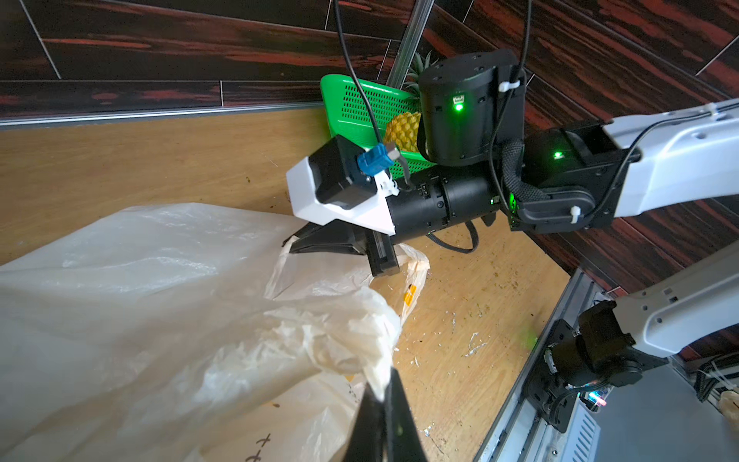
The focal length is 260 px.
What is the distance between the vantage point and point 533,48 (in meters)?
0.57

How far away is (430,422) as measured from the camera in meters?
0.33

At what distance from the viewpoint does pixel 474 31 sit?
64.1 cm

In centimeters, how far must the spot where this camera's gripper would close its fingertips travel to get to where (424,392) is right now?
29.9

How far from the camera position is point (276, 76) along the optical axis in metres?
0.59

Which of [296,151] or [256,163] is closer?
[256,163]

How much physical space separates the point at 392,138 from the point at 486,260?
0.32m

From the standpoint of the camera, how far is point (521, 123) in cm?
18.4

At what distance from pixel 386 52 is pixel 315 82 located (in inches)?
9.51

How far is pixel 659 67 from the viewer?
0.46m

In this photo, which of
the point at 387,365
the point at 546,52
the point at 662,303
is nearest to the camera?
the point at 387,365

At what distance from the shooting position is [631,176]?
182mm

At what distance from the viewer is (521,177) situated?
19.9 centimetres

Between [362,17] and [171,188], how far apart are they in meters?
0.56

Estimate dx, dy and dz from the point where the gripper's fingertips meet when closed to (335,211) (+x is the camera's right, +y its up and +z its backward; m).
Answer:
(-0.025, 0.063, -0.056)

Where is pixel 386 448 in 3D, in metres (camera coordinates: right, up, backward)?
(0.002, -0.050, -0.065)

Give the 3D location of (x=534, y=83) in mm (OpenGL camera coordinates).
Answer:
(356, 322, -590)

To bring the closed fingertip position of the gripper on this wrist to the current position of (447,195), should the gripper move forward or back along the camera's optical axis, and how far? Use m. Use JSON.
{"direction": "forward", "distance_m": 0.116}

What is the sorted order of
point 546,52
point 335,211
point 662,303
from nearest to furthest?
point 335,211 → point 662,303 → point 546,52

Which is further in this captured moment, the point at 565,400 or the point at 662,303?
the point at 565,400

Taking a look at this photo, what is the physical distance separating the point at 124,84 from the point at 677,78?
950 mm

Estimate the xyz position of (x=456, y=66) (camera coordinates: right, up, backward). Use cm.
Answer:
(5.3, 10.7, -17.6)

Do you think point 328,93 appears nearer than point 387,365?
No

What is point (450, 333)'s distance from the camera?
0.41 m

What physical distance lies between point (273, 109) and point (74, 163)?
356mm

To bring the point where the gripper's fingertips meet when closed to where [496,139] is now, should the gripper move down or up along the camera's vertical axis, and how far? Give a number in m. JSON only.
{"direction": "up", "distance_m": 0.114}

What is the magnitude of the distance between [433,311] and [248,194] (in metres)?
0.36
